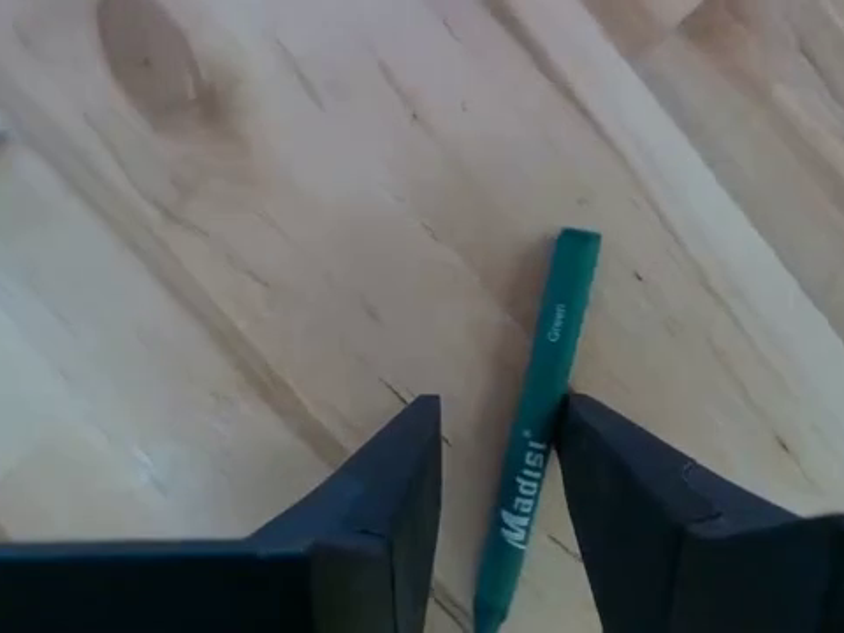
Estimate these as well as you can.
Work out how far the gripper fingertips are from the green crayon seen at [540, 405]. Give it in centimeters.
1.3cm.
